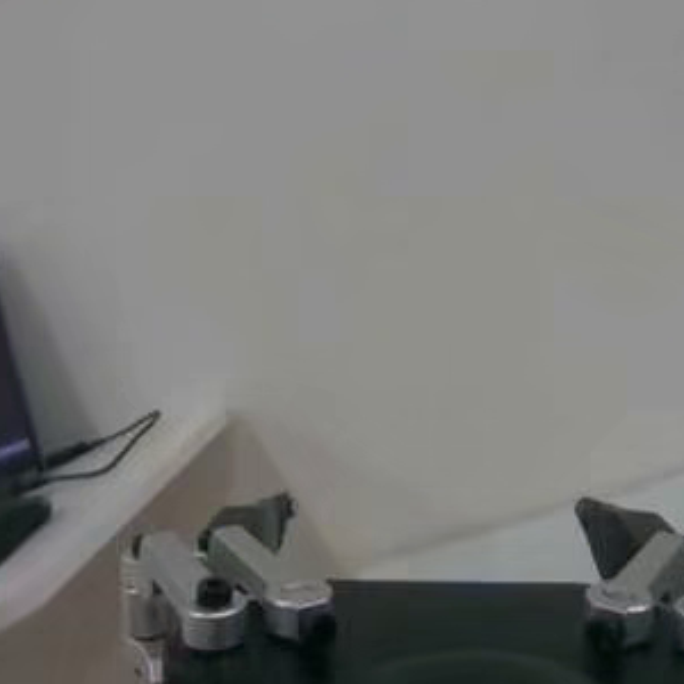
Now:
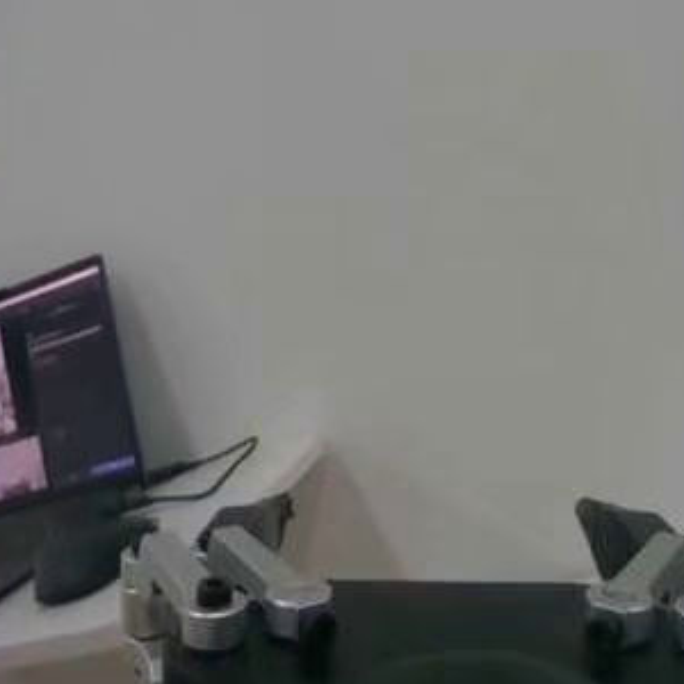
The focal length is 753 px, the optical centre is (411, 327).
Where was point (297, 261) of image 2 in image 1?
[189, 225]
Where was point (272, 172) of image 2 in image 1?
[156, 133]
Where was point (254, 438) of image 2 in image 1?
[156, 412]
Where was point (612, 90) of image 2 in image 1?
[498, 35]
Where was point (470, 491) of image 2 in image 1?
[381, 449]
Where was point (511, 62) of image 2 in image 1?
[396, 10]
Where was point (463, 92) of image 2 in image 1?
[349, 42]
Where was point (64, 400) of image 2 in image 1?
out of view
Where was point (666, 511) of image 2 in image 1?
[574, 455]
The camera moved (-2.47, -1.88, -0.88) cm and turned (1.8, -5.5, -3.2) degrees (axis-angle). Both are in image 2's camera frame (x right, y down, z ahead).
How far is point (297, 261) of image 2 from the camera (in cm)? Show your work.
In image 1: (189, 225)
Lens distortion: small
Without the rotation = (189, 225) rotated by (-1.8, 5.5, 3.2) degrees = (271, 241)
Disparity in x = 271 - 297 = -26 px
Pixels from centre = 271 - 411 = -140 px
Depth = (focal length * move right - pixels from centre * move ahead) / disparity = (753 * (-2.47) - (-140) * (-0.88)) / (-26) = (-1859.91 - 123.2) / (-26) = -1983.11 / (-26) = 76.3 cm
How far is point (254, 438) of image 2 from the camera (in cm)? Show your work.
In image 1: (156, 412)
Lens distortion: small
Without the rotation = (156, 412) rotated by (-1.8, 5.5, 3.2) degrees = (229, 421)
Disparity in x = 229 - 254 = -25 px
Pixels from centre = 229 - 411 = -182 px
Depth = (focal length * move right - pixels from centre * move ahead) / disparity = (753 * (-2.47) - (-182) * (-0.88)) / (-25) = (-1859.91 - 160.16) / (-25) = -2020.07 / (-25) = 80.8 cm
